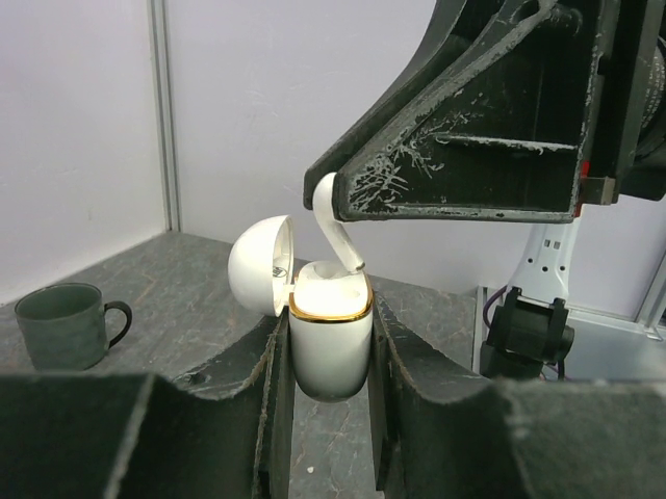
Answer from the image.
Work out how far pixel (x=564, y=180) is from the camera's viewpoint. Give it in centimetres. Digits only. 13.1
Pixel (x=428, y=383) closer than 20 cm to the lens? Yes
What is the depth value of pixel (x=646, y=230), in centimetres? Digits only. 68.6
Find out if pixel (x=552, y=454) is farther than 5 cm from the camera No
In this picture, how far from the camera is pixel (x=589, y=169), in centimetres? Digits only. 14.0
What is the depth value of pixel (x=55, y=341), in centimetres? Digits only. 47.7
